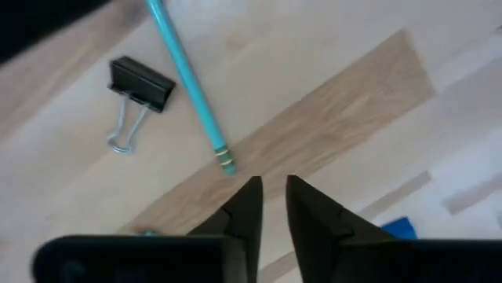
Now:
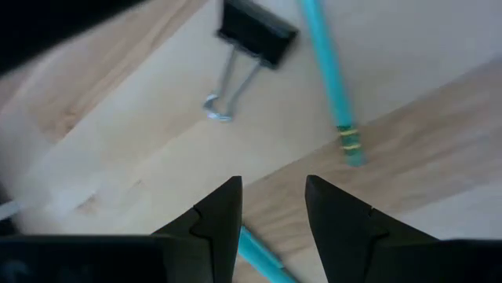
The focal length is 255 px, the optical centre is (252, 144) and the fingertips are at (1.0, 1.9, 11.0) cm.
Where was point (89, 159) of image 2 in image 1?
out of view
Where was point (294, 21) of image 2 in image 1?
[171, 76]
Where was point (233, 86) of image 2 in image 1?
[130, 127]
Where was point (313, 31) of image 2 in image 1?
[185, 81]
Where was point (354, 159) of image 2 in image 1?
[230, 170]
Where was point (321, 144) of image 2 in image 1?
[204, 163]
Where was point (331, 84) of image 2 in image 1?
[204, 120]
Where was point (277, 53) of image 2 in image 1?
[161, 101]
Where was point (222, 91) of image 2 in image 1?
[121, 130]
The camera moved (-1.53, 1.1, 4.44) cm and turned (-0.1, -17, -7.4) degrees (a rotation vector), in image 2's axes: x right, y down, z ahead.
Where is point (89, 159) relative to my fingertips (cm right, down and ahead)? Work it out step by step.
Same point in image 1: out of view, so can't triangulate
Depth ~ 17.2 cm
Right of the camera = (x - centre x) * depth / focal length = (89 - 252) * 17.2 / 255 = -11.0 cm
Down from the camera = (y - centre y) * depth / focal length = (159 - 144) * 17.2 / 255 = 1.0 cm
Offset = (right, down, depth) - fingertips = (-11.0, 1.0, 17.2) - (1.0, 1.9, 11.0) = (-12.0, -0.9, 6.2) cm
Between the fingers? no
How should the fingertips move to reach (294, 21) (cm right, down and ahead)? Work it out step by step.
Same point in image 1: (171, 76)
Lens distortion: small
Without the rotation = (171, 76) rotated by (0.1, 17, 7.4) degrees = (258, 74)
Parallax in y = 74 - 21 = 53 px
Pixels from centre = 74 - 144 = -70 px
Depth = (focal length * move down - pixels from centre * move ahead) / parallax = (255 * 1.1 - (-70) * 4.44) / 53 = (280.5 - (-310.8)) / 53 = 591.3 / 53 = 11.2 cm
Right of the camera = (x - centre x) * depth / focal length = (294 - 252) * 11.2 / 255 = 1.8 cm
Down from the camera = (y - centre y) * depth / focal length = (21 - 144) * 11.2 / 255 = -5.4 cm
Offset = (right, down, depth) - fingertips = (1.8, -5.4, 11.2) - (1.0, 1.9, 11.0) = (0.8, -7.3, 0.2) cm
Between the fingers? no
